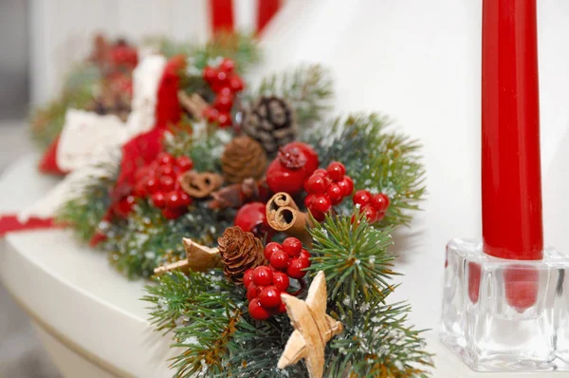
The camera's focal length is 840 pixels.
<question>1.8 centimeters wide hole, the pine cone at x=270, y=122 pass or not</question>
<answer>No.</answer>
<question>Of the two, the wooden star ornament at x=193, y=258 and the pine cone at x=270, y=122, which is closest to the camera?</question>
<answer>The wooden star ornament.</answer>
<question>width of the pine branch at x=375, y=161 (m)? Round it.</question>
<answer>~0.07 meters.</answer>
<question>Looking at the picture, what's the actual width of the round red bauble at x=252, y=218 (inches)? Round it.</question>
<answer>~1 inch.</answer>
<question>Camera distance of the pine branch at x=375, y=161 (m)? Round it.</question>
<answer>~0.55 meters.</answer>
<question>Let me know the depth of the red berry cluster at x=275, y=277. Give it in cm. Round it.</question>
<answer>~45 centimeters.</answer>
